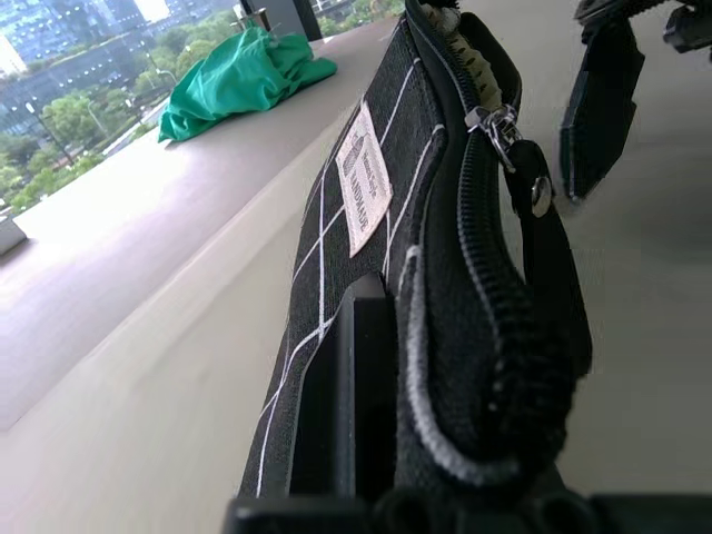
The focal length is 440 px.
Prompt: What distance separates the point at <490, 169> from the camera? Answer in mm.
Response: 89 mm.

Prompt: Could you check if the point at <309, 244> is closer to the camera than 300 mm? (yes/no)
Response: Yes.

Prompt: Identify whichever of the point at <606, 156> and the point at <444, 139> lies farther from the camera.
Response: The point at <606, 156>.

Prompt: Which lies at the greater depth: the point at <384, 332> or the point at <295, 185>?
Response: The point at <295, 185>.

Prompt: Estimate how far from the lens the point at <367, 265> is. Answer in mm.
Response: 121 mm.

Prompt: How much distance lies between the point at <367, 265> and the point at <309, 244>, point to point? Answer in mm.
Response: 56 mm.

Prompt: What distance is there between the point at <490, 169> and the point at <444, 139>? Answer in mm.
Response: 14 mm.

